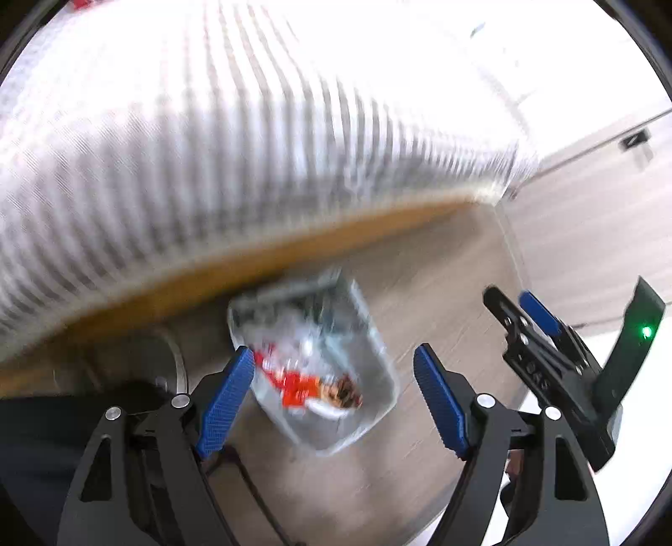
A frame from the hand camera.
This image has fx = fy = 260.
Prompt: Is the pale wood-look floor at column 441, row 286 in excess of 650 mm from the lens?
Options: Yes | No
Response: Yes

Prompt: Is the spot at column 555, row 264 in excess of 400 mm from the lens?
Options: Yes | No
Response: Yes

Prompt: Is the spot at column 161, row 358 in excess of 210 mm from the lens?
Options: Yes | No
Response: Yes

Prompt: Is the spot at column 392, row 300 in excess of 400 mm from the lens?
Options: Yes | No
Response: Yes

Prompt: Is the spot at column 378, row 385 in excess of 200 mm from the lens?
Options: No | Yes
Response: Yes

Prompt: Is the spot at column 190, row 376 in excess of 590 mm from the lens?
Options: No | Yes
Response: No

